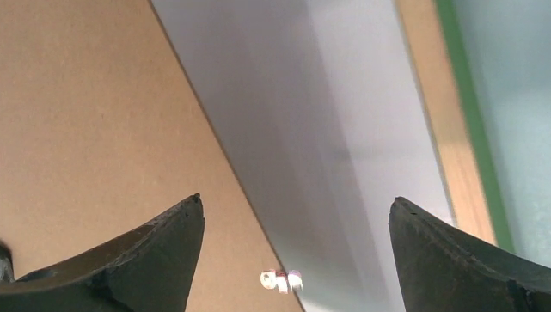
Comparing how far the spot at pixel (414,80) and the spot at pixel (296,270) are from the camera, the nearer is the spot at pixel (414,80).
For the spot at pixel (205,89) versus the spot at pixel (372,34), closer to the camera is the spot at pixel (372,34).
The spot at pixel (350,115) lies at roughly 8.1 inches from the camera.
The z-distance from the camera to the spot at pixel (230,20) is 9.8 inches.
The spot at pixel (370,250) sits 9.2 inches from the camera.
